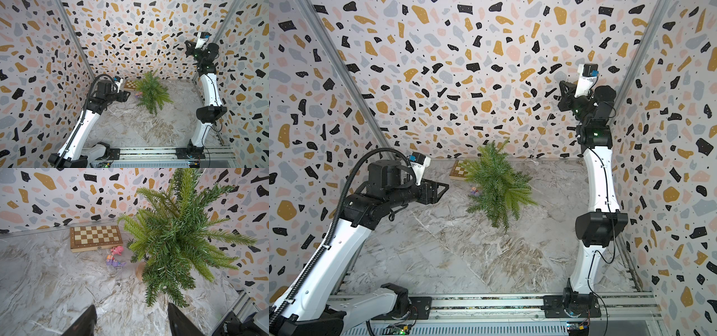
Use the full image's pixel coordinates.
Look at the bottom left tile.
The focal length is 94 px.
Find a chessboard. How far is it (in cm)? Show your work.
Pixel: (95, 237)
Edge pixels: (70, 239), (120, 235)
Span in pixels = sqrt((120 - 70)**2 + (239 - 235)**2) = 50 px
Real span ~ 23.5 cm
Depth = focal length * real span / span in pixels = 94 * 23.5 / 50 = 44.2 cm
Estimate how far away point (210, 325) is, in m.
0.44
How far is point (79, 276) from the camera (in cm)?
39.5
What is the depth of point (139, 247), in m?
0.22
